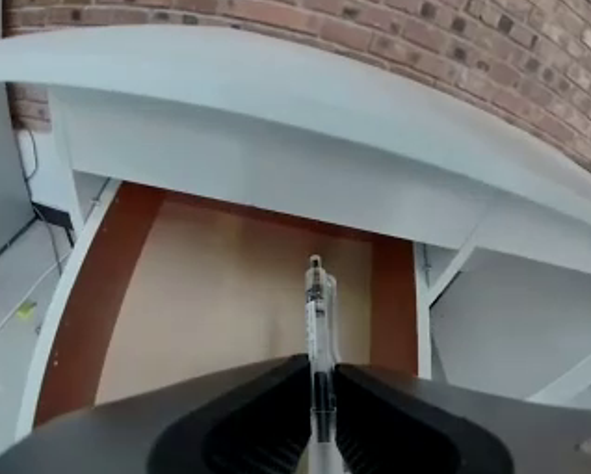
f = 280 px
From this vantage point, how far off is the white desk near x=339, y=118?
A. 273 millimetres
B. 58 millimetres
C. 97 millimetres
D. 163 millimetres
C. 97 millimetres

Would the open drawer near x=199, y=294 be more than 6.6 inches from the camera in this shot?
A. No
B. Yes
B. Yes

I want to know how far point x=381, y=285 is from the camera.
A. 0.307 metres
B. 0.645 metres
A. 0.307 metres

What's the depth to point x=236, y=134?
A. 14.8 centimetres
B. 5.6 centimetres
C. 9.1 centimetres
A. 14.8 centimetres

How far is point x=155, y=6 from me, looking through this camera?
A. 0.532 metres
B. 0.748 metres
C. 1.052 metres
A. 0.532 metres

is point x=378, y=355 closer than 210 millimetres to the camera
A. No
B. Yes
A. No

